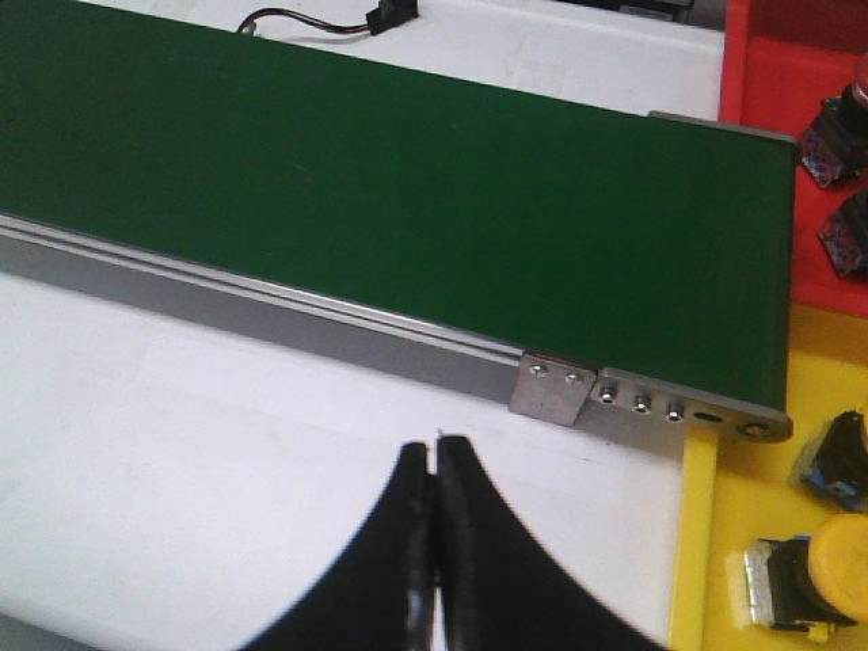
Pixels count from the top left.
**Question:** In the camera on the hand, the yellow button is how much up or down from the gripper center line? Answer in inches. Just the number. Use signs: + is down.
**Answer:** 3.7

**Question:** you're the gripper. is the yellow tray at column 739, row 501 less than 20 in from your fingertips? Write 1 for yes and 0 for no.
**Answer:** 1

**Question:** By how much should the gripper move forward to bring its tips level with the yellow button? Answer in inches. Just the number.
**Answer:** 4.0

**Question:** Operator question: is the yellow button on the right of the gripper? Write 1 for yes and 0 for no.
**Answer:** 1

